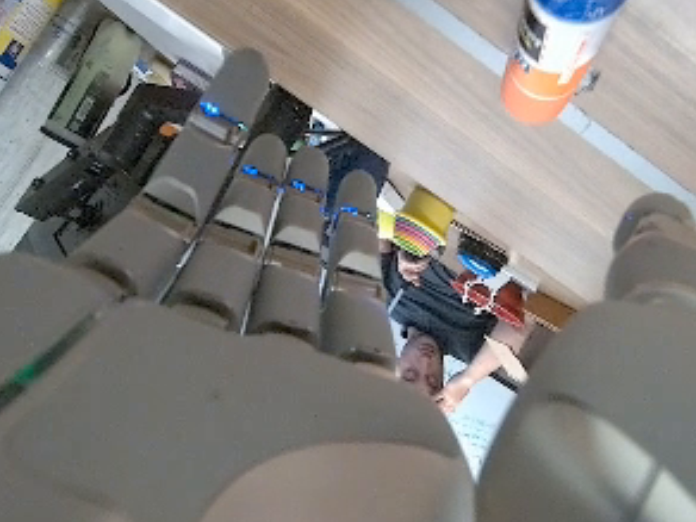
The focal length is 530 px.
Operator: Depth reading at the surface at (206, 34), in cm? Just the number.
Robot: 45.9
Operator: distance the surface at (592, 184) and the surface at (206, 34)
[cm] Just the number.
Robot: 34.6
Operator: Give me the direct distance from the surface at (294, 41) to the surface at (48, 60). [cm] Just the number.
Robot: 81.2
